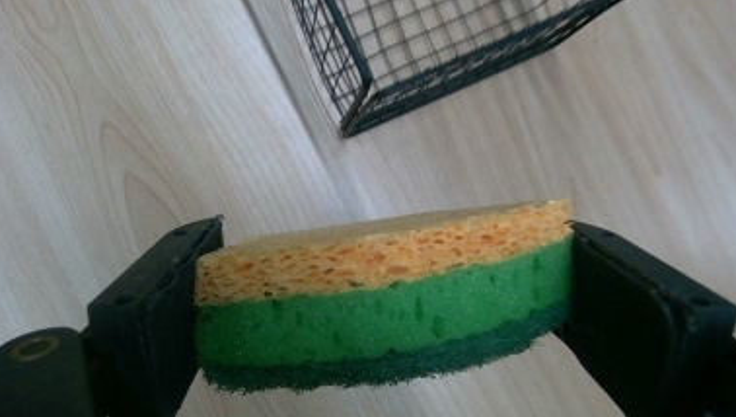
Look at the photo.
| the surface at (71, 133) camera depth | 20.4 centimeters |
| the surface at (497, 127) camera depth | 24.9 centimeters |
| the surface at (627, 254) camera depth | 7.7 centimeters |
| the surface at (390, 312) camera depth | 6.5 centimeters |
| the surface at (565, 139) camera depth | 25.8 centimeters |
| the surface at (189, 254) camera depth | 7.8 centimeters |
